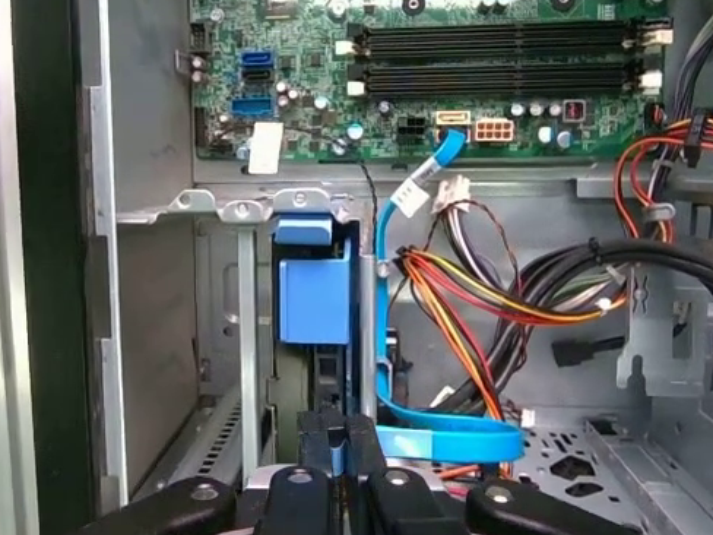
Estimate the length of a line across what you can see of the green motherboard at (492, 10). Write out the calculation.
Real size ≈ 24.4 cm
Endpoints: (192, 10), (666, 10)
Apparent size = 666 - 192 = 474 px
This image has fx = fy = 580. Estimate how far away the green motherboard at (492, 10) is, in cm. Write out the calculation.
Distance = focal length * real size / apparent size = 580 * 24.4 / 474 = 29.9 cm
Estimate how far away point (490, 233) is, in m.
0.315
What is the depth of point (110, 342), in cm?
17.7
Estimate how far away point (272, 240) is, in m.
0.181
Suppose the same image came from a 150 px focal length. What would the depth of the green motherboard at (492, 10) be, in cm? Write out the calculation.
Distance = focal length * real size / apparent size = 150 * 24.4 / 474 = 7.7 cm
